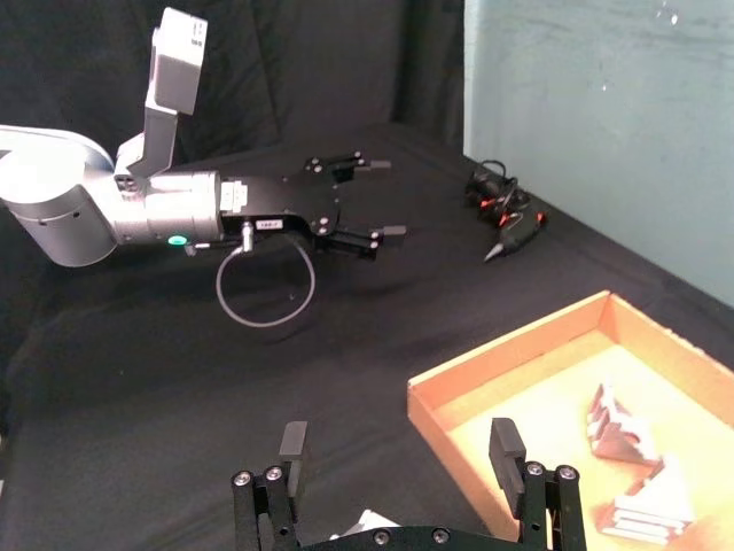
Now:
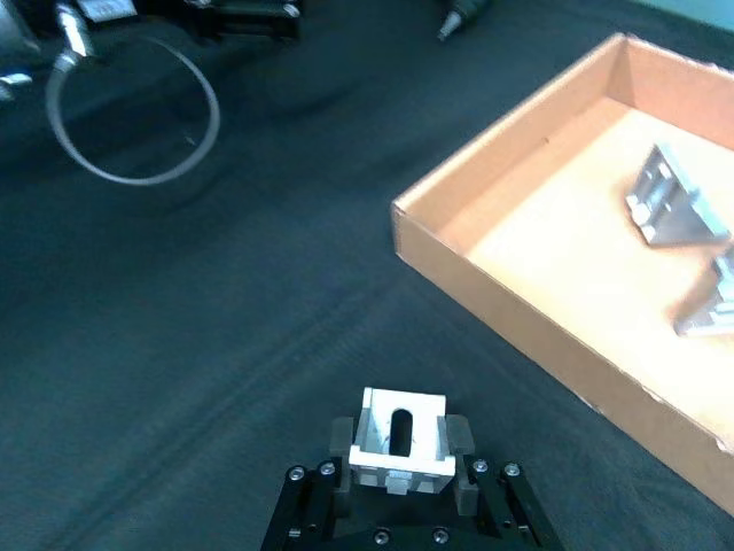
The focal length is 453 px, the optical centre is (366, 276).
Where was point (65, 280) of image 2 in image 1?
[185, 375]
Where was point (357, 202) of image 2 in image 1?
[391, 369]
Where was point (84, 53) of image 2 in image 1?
[247, 249]
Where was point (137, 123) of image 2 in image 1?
[259, 276]
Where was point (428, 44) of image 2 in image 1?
[475, 261]
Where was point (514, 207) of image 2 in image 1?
[502, 400]
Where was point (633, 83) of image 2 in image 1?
[616, 326]
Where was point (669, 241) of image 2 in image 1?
[607, 456]
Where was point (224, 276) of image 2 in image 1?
[286, 399]
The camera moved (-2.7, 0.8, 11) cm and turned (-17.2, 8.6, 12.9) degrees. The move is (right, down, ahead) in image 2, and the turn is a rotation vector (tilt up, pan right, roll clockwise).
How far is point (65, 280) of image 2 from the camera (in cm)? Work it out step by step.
Match in image 1: (185, 375)
Lens distortion: small
Without the rotation = (185, 375) rotated by (17.2, -8.6, -12.9) degrees = (122, 287)
Disparity in x = 122 - 65 = 57 px
Pixels from centre = 122 - 366 = -244 px
Depth = (focal length * move right - pixels from centre * move ahead) / disparity = (453 * (-2.7) - (-244) * 11) / 57 = (-1223.1 - (-2684)) / 57 = 1460.9 / 57 = 25.6 cm
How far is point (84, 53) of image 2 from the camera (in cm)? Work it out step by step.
Match in image 1: (247, 249)
Lens distortion: small
Without the rotation = (247, 249) rotated by (17.2, -8.6, -12.9) degrees = (141, 141)
Disparity in y = 141 - 53 = 88 px
Pixels from centre = 141 - 276 = -135 px
Depth = (focal length * move down - pixels from centre * move ahead) / disparity = (453 * 0.8 - (-135) * 11) / 88 = (362.4 - (-1485)) / 88 = 1847.4 / 88 = 21.0 cm
